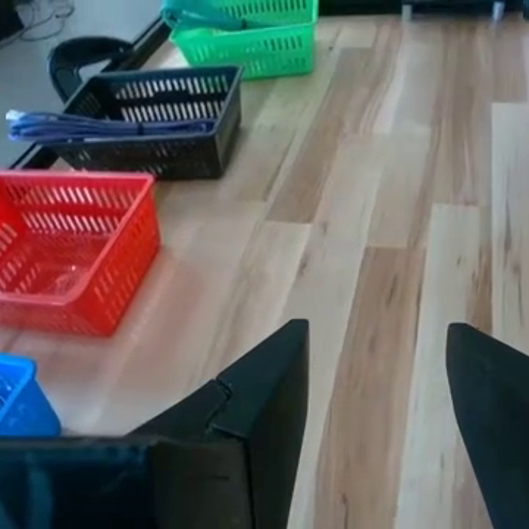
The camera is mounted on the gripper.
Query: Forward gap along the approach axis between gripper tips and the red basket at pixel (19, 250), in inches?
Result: Around 10.2 inches to go.
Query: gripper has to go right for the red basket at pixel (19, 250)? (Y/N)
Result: N
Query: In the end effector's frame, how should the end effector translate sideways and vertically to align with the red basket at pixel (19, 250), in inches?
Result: Move the gripper 10.4 inches left and 2.3 inches down.
